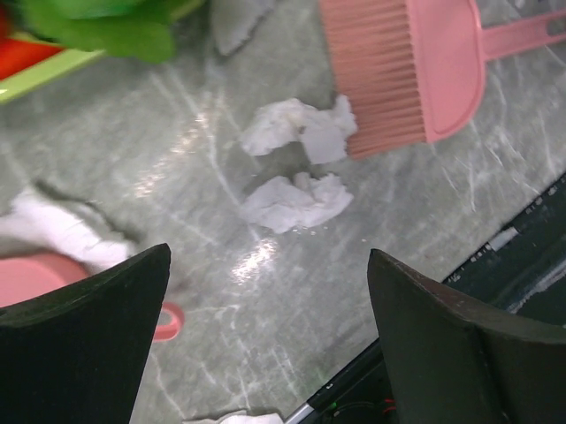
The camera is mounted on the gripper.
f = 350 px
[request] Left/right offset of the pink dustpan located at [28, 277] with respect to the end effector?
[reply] left by 19.1 cm
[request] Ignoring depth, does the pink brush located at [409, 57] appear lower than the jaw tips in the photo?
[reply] no
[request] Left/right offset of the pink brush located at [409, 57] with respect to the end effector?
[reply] right by 10.0 cm
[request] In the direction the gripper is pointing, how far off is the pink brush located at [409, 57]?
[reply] 17.5 cm
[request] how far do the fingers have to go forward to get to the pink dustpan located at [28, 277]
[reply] 4.7 cm
